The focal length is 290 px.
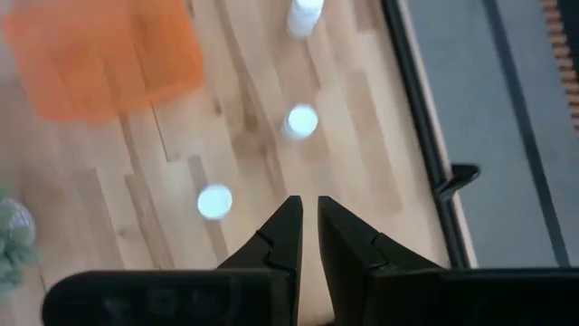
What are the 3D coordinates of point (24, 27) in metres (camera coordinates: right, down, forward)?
(-0.329, -0.169, 0.367)

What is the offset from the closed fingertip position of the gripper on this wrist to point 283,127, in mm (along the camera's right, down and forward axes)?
(-15, -68, 304)

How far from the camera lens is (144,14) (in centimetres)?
39.1

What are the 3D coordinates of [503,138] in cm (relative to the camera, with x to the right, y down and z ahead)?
(111.3, -12.5, 149.9)

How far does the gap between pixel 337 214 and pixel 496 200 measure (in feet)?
5.735

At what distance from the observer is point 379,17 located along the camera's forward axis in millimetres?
446

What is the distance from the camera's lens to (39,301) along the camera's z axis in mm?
362

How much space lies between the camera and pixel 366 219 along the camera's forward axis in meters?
0.433

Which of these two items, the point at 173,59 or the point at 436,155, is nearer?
the point at 173,59

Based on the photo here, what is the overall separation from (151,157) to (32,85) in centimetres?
16.9

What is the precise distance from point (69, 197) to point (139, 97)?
155mm

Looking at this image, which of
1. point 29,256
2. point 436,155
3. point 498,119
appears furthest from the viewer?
point 498,119

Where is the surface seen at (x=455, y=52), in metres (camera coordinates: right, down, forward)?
(0.852, -0.557, 1.476)

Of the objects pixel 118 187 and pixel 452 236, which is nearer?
pixel 118 187

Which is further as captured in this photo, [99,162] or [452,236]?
[452,236]

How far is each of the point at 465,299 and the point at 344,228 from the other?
0.139ft

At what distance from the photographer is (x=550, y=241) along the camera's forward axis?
1519 mm

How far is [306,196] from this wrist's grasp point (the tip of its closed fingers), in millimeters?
313

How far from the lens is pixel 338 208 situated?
0.092m

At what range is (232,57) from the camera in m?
0.408

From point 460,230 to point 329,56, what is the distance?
32.8cm

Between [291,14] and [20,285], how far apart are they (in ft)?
1.582

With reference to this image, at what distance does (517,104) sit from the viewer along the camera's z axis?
1519 mm

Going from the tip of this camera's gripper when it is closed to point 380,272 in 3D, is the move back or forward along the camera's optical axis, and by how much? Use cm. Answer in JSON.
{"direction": "back", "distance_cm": 5.3}

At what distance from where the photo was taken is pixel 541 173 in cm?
152.6

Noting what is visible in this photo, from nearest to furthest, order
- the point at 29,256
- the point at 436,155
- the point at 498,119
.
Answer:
the point at 29,256 → the point at 436,155 → the point at 498,119

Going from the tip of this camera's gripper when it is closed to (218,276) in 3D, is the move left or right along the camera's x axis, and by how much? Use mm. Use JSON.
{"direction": "left", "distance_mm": 19}
